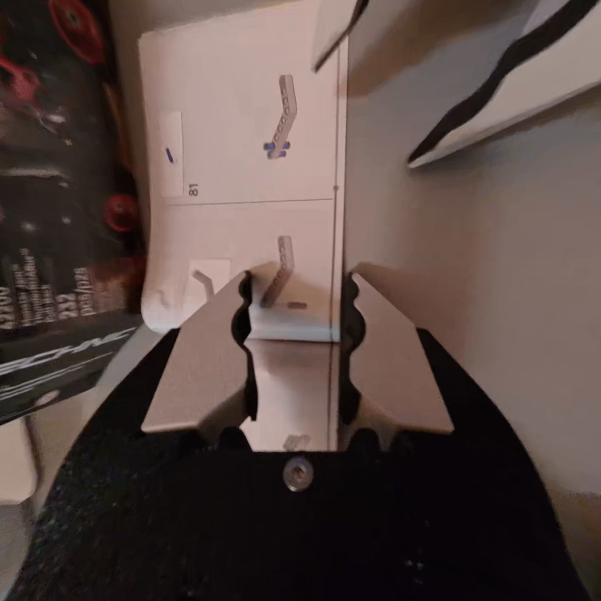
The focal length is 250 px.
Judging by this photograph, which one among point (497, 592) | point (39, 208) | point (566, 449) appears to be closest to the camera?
point (497, 592)

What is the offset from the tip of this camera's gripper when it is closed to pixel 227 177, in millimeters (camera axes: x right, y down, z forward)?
(-46, -63, 6)

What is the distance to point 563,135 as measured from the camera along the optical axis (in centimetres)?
12.4

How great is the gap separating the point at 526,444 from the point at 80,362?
0.275 metres

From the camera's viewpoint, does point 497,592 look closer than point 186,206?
Yes

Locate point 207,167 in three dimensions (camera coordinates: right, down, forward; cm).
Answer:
(-5.9, -8.5, 16.1)

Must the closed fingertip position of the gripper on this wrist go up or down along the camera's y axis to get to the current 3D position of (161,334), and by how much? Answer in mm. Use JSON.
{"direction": "down", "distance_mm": 39}

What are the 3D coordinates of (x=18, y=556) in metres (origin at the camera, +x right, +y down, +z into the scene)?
(-0.271, 0.246, 0.242)

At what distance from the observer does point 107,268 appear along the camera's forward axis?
148 millimetres

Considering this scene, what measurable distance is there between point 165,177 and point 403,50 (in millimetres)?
156

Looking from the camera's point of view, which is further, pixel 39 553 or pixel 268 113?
pixel 268 113

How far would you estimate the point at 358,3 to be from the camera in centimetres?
8.2

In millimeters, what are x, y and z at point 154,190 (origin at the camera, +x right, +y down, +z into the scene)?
(-99, -74, 170)

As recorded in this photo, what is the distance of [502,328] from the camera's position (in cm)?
14.1

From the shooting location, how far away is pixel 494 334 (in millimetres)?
142

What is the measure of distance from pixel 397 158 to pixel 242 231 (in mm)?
99

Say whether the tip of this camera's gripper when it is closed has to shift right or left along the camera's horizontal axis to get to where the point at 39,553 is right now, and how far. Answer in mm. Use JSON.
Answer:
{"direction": "left", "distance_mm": 45}

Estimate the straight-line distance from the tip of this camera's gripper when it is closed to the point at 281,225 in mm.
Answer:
33

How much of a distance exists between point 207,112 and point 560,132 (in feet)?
0.631

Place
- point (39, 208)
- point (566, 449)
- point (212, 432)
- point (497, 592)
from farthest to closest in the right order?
point (566, 449), point (39, 208), point (212, 432), point (497, 592)

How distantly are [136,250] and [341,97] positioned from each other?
0.158 metres

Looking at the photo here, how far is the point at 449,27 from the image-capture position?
0.127m

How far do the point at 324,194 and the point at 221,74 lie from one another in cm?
9.7

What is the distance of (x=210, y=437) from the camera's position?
6.4 cm

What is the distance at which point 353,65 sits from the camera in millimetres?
138

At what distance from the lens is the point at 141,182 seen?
0.565 ft

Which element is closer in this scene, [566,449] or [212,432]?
[212,432]
